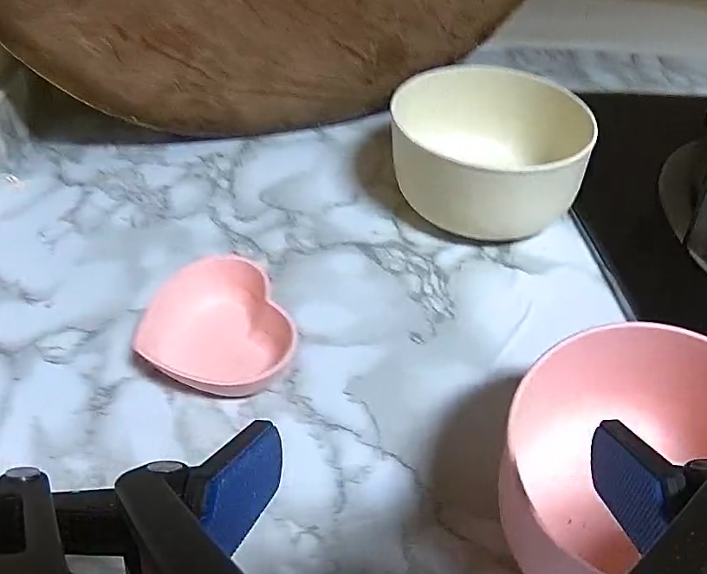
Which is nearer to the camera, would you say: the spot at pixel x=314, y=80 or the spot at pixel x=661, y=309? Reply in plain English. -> Weighing the spot at pixel x=314, y=80 against the spot at pixel x=661, y=309 for camera distance, the nearer is the spot at pixel x=661, y=309.
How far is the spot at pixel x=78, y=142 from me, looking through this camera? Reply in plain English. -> The range from the camera to the spot at pixel x=78, y=142 is 42.0 cm.
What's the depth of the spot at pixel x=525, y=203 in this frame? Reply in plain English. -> Relative to the camera, the spot at pixel x=525, y=203 sits at a depth of 31.3 cm.
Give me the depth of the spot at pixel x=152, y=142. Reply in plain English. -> Relative to the camera, the spot at pixel x=152, y=142 sits at a depth of 41.5 cm.
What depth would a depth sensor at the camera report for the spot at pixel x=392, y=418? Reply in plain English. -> The distance between the camera and the spot at pixel x=392, y=418 comes out to 26.6 cm.
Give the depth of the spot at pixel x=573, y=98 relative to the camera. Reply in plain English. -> In this image, the depth of the spot at pixel x=573, y=98 is roughly 34.3 cm.
